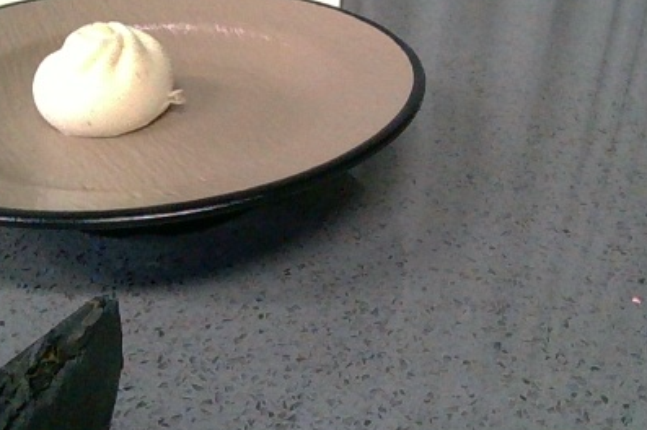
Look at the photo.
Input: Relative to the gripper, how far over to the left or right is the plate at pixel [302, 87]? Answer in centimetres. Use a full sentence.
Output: The lateral move that lines the hand up with the plate at pixel [302, 87] is 1.6 cm to the left.
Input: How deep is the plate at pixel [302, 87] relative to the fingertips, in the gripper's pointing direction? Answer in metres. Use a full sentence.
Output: For the fingertips to be even with the plate at pixel [302, 87], the arm must advance 0.202 m.
